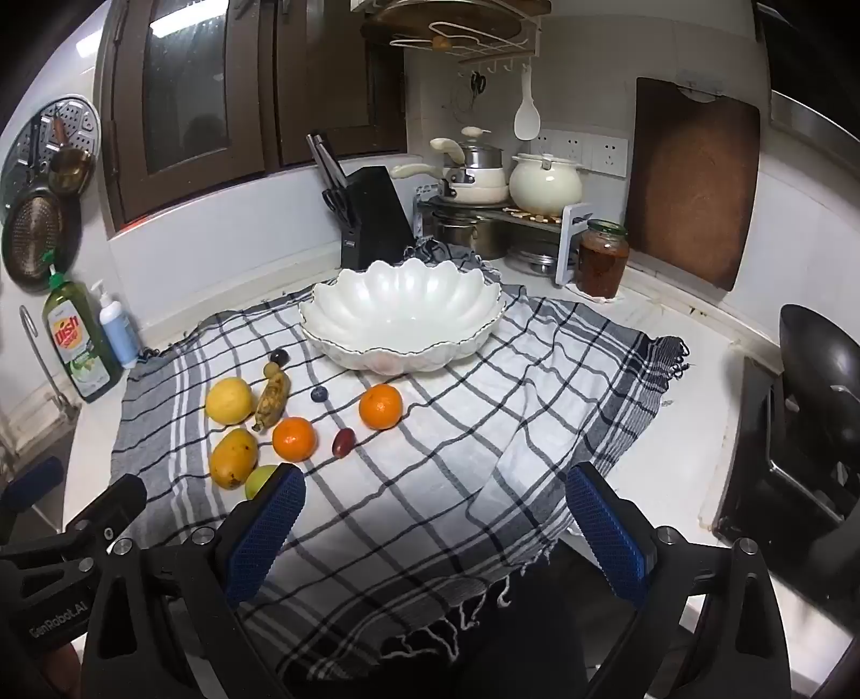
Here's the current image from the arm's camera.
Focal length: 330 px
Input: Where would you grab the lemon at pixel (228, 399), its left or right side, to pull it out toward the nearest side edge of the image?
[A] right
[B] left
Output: B
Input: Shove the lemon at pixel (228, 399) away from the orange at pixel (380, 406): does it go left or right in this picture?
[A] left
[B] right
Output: A
